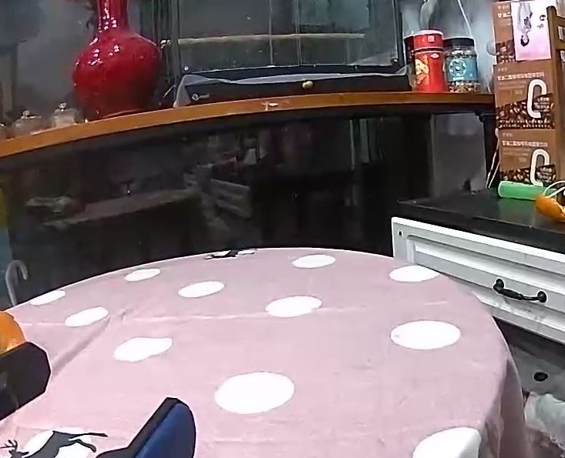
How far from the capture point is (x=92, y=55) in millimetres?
1042

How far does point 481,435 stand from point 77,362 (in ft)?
1.422

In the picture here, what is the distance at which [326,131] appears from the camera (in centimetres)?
194.0

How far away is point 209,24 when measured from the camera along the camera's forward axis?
101.9 centimetres

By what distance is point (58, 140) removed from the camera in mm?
775

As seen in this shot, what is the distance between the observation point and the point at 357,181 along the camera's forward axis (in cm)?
179.9

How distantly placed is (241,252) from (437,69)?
0.660 m

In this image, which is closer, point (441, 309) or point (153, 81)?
point (441, 309)

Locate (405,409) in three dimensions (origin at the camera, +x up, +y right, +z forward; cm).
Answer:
(-13.8, 9.0, 33.5)

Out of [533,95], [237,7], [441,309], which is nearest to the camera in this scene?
[441,309]

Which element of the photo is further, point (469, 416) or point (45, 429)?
point (45, 429)

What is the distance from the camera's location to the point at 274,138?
87.25 inches

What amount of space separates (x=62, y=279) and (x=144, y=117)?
38.24 inches

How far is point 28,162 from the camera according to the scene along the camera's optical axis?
826 millimetres

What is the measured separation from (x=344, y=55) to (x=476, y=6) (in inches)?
17.30

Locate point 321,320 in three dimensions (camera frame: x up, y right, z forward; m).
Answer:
(-0.105, 0.043, 0.536)

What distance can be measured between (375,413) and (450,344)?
0.437 ft

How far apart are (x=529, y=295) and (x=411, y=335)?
1.160 ft

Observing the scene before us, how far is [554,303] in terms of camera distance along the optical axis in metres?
0.645

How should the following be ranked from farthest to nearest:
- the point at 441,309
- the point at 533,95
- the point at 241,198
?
the point at 241,198 > the point at 533,95 > the point at 441,309

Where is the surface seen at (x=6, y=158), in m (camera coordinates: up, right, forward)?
(0.137, -0.515, 0.760)

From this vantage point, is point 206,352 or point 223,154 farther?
point 223,154

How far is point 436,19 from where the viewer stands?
1.387 meters
